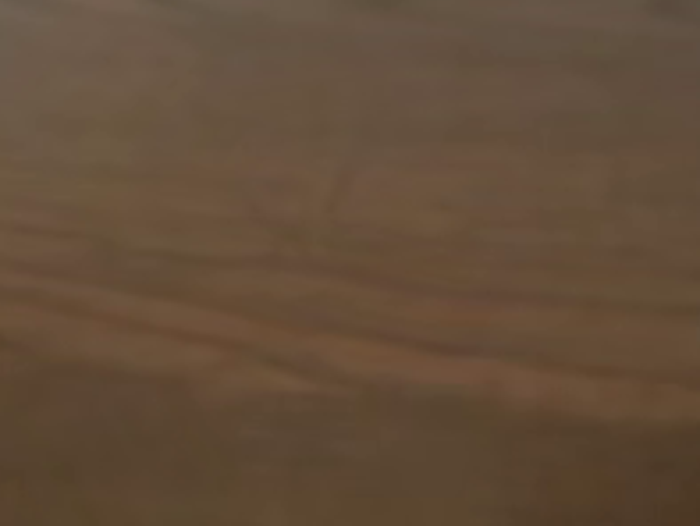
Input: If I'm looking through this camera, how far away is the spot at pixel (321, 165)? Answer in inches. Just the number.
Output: 16.6
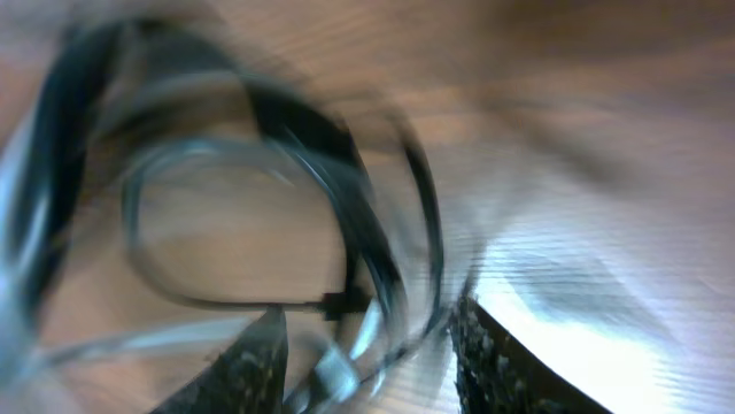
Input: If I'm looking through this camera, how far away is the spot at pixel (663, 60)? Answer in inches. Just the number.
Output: 6.0
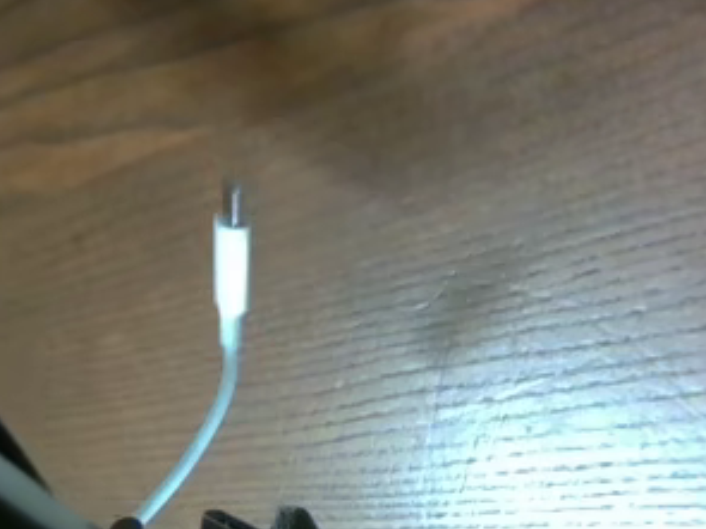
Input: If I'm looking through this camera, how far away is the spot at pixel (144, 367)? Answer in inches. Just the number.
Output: 9.8
